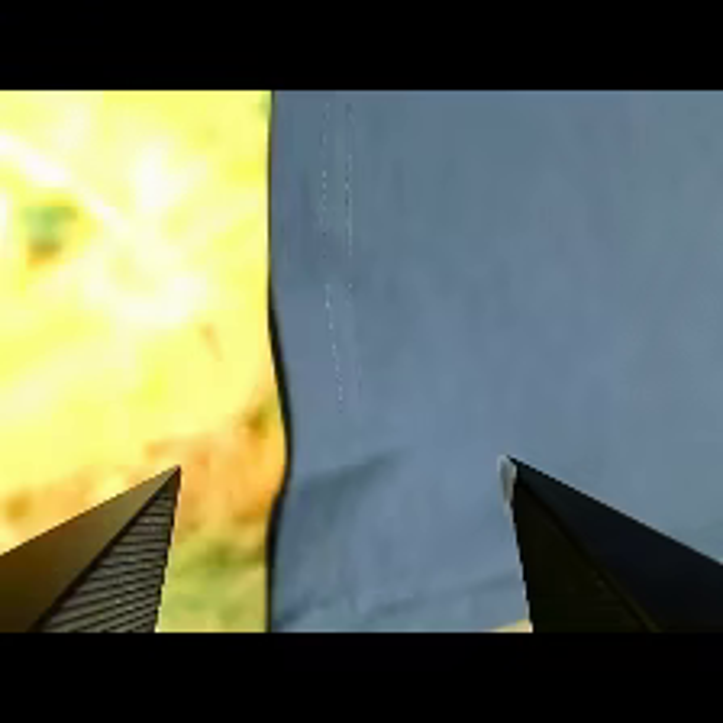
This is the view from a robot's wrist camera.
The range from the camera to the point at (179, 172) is 19 cm.
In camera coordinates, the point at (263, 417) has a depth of 22 cm.
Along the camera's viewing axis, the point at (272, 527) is 23 cm out.
